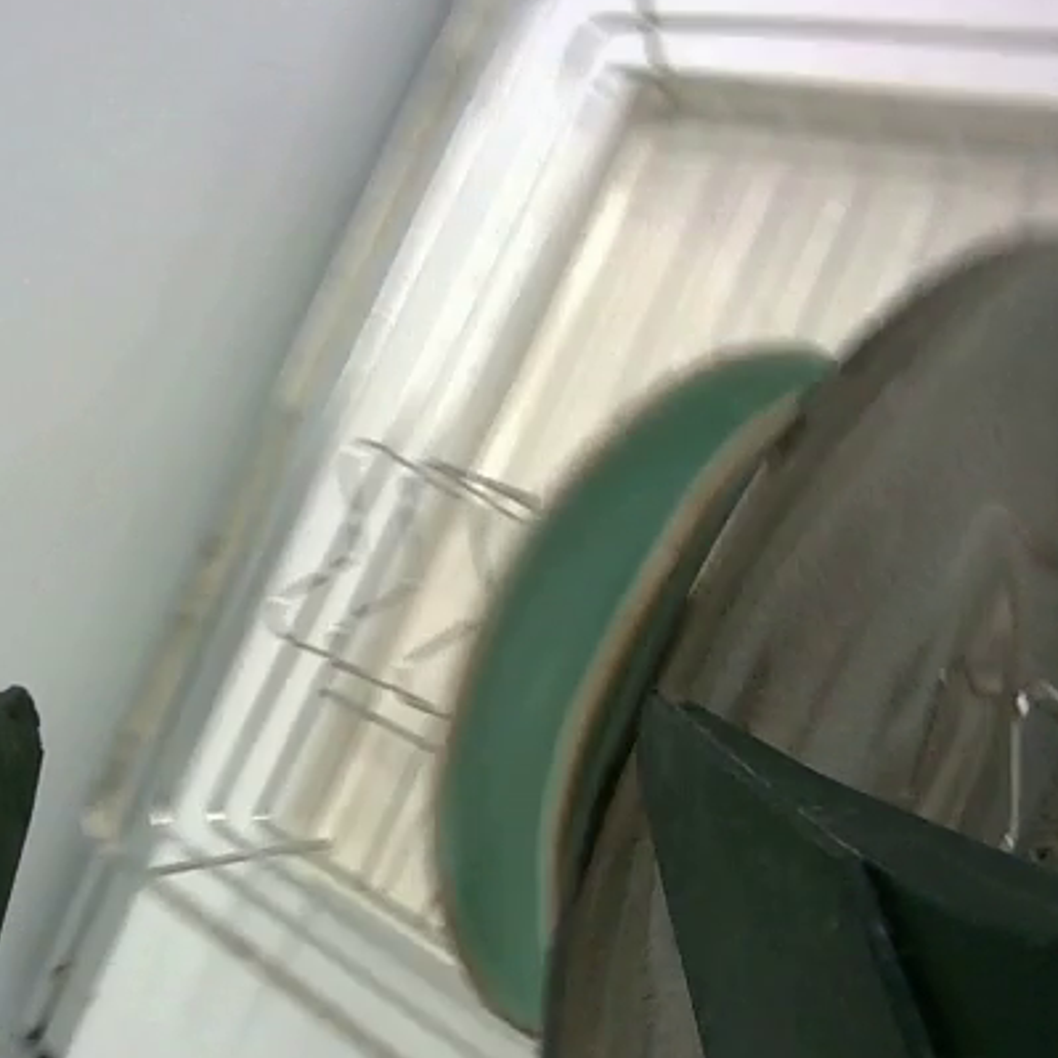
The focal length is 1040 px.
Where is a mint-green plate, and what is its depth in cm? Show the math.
Position in the image: (568, 648)
Edge pixels: (457, 948), (718, 359)
Span in pixels = √((718 - 457)² + (948 - 359)²) = 644 px
Real span ≈ 15.0 cm
Depth = focal length · real span / span in pixels = 1040 · 15.0 / 644 = 24.2 cm
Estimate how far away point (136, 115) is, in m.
0.482
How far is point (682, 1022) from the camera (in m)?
0.182
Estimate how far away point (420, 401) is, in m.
0.494
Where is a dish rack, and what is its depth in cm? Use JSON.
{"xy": [656, 163], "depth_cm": 47.9}
